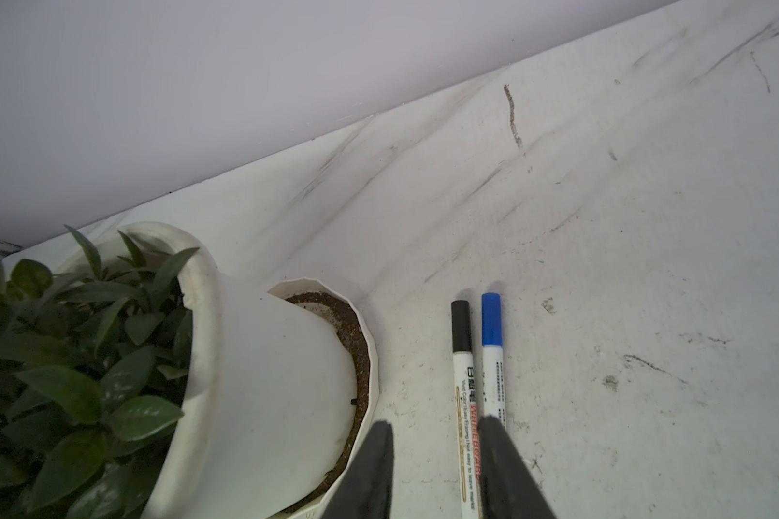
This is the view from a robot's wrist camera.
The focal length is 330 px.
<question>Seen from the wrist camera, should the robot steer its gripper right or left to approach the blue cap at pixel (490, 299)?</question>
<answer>right</answer>
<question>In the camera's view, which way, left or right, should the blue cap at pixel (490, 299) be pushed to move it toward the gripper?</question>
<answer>left</answer>
